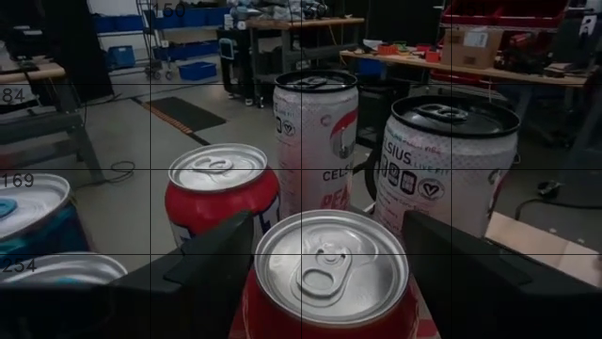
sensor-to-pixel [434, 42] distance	3.1 m
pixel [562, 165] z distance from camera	2.4 m
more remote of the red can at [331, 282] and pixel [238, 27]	Pixel [238, 27]
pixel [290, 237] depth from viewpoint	0.1 m
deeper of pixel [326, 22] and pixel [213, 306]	Pixel [326, 22]
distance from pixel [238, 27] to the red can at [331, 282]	3.7 m
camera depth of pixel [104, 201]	2.0 m
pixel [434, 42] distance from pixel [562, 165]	1.6 m
